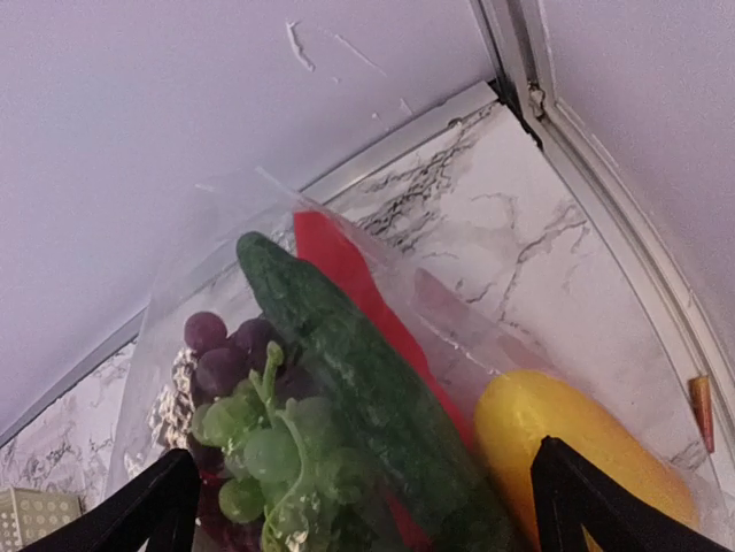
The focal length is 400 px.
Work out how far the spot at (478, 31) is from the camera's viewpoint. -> 20.5 centimeters
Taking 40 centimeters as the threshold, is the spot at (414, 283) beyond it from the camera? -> no
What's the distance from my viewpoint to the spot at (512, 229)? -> 18.8 centimeters
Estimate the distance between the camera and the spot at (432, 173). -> 22.1 centimeters
